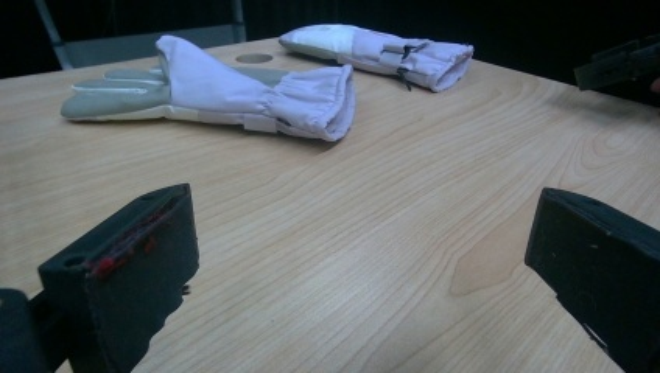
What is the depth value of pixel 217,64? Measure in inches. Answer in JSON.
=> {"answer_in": 11.4}
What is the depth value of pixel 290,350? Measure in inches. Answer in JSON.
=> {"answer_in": 5.2}
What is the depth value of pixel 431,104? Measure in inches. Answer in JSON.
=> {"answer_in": 13.4}
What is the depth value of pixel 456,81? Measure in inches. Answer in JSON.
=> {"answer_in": 15.6}
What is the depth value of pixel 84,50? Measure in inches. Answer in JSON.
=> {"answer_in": 53.3}
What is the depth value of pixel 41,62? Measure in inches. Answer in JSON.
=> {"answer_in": 50.0}
